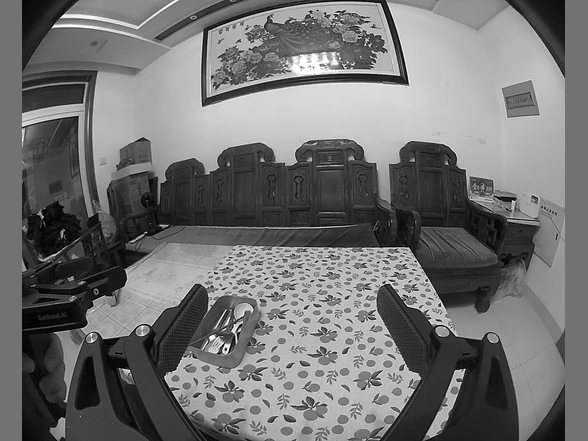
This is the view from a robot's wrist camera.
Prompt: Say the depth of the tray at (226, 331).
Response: 0.48 m

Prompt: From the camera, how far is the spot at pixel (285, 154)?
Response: 1.60 m

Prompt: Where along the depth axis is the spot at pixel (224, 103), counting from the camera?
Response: 1.56 m

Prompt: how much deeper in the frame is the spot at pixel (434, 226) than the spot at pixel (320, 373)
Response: 0.96 m

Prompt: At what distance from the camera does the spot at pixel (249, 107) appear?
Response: 1.53 m

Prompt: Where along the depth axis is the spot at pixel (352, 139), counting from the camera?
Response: 1.44 m

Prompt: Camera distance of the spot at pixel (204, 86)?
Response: 1.52 m

